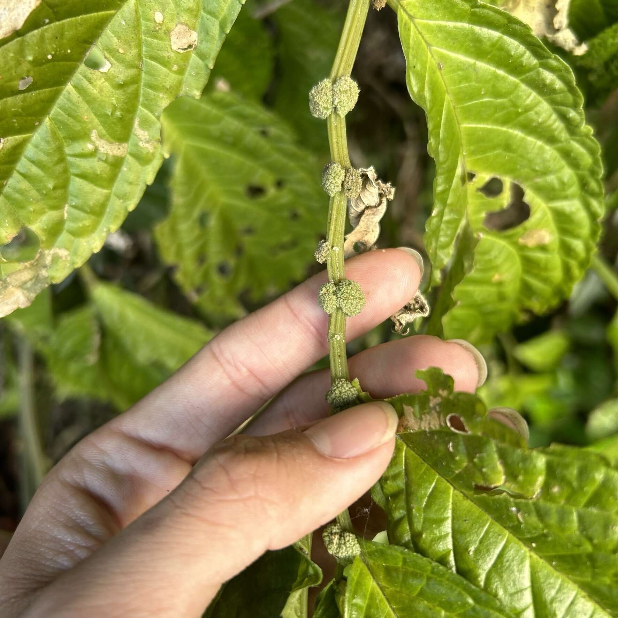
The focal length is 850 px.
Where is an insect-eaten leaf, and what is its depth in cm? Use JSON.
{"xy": [238, 203], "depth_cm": 25.4}
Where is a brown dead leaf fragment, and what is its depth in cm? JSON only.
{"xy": [367, 212], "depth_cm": 19.2}
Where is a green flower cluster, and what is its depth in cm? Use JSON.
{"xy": [333, 97], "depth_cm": 18.2}
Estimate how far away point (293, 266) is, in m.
0.264
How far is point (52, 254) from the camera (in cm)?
18.1
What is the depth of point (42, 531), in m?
0.192
